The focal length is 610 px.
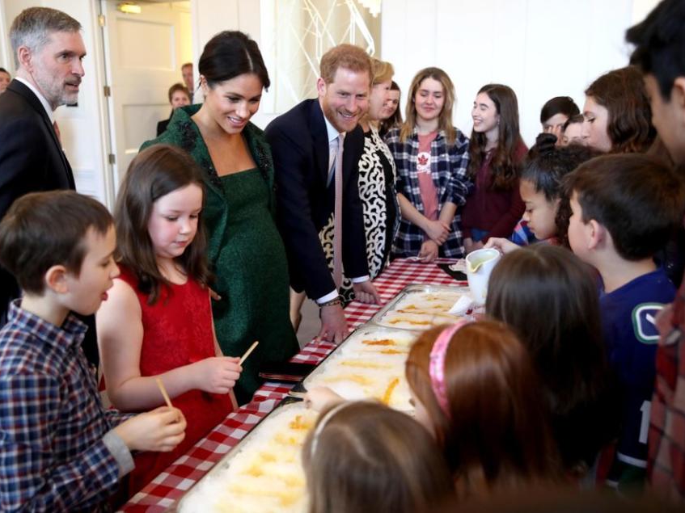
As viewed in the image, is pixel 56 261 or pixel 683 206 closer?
pixel 56 261

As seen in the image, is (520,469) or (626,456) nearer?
(520,469)

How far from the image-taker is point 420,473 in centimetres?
70

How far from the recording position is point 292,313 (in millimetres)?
2975

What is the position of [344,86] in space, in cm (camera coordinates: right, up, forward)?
(1, 58, 209)

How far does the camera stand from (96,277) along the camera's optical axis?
42.8 inches

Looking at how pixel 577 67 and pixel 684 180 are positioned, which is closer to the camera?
pixel 684 180

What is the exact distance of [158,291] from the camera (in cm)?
139

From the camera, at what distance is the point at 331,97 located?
2.12 m

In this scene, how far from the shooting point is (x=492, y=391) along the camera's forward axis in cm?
80

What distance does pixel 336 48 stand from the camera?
2.15m

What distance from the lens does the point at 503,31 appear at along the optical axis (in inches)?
156

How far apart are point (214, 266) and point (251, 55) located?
62cm

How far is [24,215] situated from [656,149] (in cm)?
139

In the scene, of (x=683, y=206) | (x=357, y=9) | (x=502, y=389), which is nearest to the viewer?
(x=502, y=389)

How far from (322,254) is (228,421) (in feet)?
2.68

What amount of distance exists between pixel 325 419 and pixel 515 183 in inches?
92.2

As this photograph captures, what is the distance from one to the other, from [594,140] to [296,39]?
3.36 m

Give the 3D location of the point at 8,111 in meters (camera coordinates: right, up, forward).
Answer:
(-1.02, 0.44, 1.87)

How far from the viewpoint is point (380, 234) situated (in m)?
2.73

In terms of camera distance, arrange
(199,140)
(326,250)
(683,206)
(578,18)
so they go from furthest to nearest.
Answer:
(578,18) → (326,250) → (199,140) → (683,206)

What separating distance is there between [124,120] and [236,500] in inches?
215

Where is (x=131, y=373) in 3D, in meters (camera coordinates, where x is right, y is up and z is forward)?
(-0.46, -0.25, 1.32)
